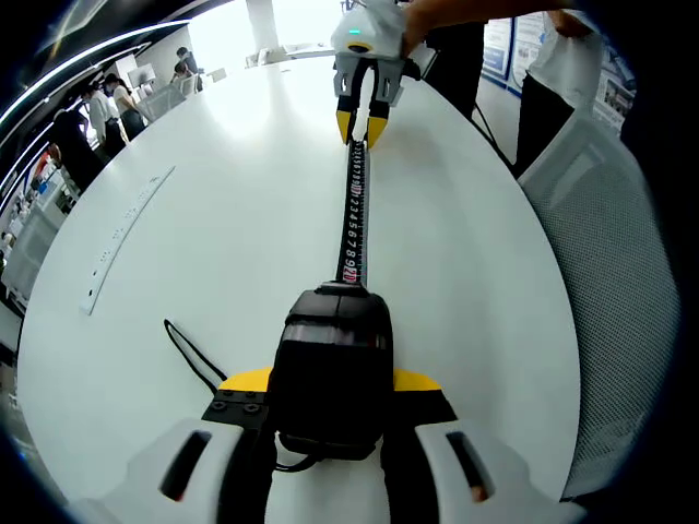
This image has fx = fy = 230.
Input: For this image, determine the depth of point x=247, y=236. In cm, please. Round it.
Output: 21 cm
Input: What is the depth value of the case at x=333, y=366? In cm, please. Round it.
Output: 7 cm
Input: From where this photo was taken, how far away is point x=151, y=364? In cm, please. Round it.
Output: 14 cm
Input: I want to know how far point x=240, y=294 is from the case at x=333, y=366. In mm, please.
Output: 132 mm
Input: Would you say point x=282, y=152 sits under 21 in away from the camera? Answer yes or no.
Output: yes
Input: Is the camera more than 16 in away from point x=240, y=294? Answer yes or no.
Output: no
